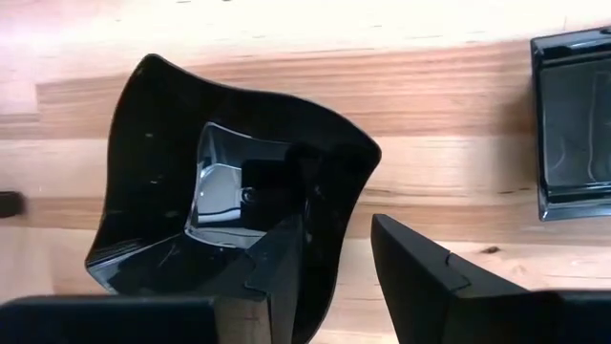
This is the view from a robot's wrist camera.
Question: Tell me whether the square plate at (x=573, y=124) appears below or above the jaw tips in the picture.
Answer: Above.

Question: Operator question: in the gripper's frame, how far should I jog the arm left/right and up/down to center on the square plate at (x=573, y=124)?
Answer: Right 8.5 centimeters, up 3.4 centimeters.

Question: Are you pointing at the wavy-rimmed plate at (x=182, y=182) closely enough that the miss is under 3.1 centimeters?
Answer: No.

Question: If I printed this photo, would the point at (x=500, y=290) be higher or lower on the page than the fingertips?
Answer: Lower.

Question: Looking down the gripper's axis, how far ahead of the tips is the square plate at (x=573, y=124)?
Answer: Around 1.3 centimeters.

